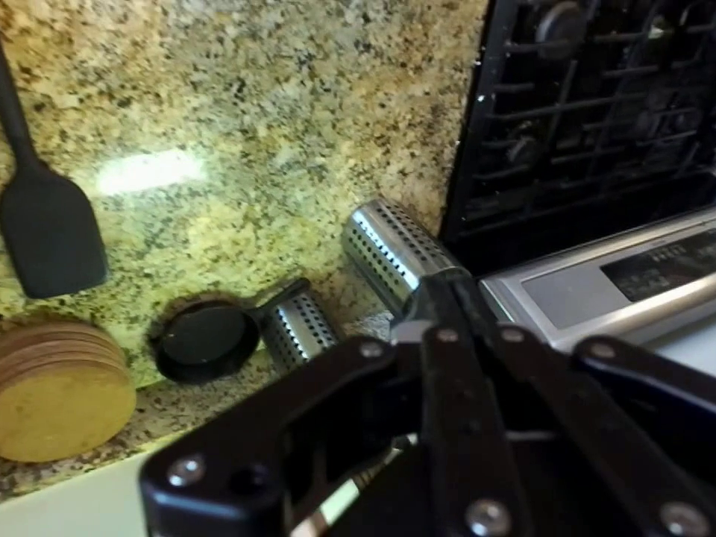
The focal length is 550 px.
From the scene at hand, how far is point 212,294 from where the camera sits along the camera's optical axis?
78.5cm

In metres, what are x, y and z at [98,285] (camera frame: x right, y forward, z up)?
(-0.328, 0.689, -0.021)

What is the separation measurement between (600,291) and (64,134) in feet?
2.63

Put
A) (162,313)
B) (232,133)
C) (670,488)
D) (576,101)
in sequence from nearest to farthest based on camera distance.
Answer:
(670,488) → (232,133) → (162,313) → (576,101)

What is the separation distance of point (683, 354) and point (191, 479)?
1.05 meters

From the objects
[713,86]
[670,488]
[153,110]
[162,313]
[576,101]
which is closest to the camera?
[670,488]

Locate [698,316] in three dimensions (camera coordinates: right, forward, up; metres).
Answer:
(0.593, 0.959, -0.084)

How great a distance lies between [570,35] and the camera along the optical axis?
0.78 metres

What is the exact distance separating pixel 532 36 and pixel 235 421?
2.597 ft

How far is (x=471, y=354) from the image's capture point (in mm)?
128

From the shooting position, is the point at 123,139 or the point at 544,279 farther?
the point at 544,279

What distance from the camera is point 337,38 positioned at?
0.64 meters

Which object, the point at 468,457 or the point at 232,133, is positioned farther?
the point at 232,133

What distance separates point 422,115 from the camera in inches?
30.07

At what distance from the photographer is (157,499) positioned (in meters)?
0.08

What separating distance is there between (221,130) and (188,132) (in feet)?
0.12

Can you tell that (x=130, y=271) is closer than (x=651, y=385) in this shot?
No

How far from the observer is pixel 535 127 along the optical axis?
0.88m

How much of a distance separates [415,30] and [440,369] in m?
0.65

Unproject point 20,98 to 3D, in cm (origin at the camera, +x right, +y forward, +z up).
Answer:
(-32.1, 51.9, 16.2)

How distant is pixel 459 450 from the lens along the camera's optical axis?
83 millimetres

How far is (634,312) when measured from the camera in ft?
2.89

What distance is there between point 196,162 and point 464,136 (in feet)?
1.31
